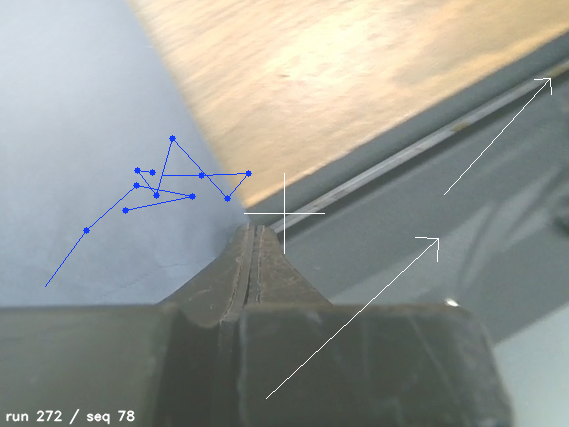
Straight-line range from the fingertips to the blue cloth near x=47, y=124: 3.2 in.
